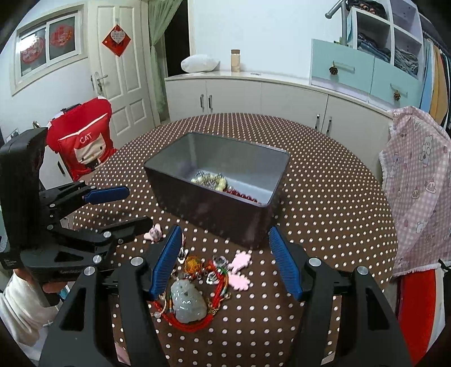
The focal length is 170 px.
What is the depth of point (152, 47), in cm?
162.6
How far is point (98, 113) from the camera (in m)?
0.753
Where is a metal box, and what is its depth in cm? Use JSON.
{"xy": [223, 198], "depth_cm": 14.0}
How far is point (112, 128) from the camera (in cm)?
155.3
